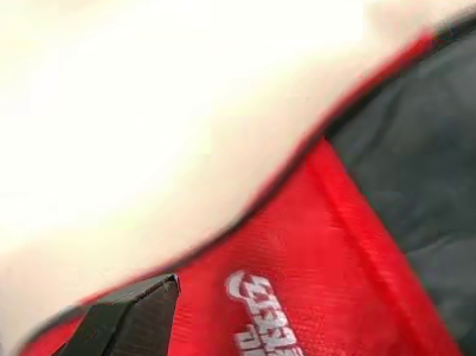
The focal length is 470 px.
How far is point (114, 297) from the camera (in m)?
0.084
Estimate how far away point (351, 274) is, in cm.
13.8
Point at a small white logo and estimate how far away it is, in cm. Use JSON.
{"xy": [269, 349], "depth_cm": 12.9}
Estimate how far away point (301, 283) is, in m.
0.138
